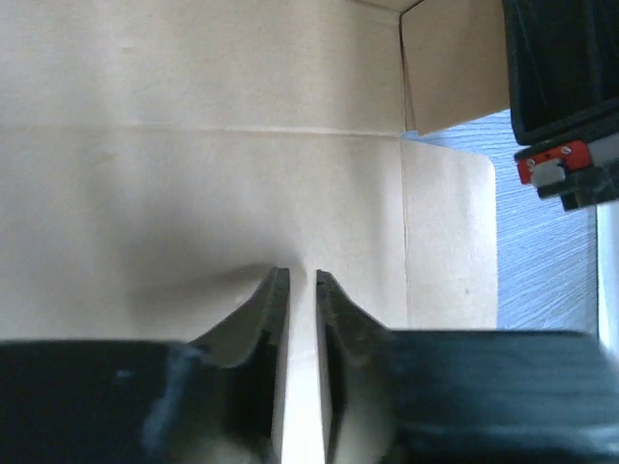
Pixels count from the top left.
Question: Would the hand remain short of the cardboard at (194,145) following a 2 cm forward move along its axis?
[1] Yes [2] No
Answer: 1

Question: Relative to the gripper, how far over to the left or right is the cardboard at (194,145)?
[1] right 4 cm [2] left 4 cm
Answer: 2

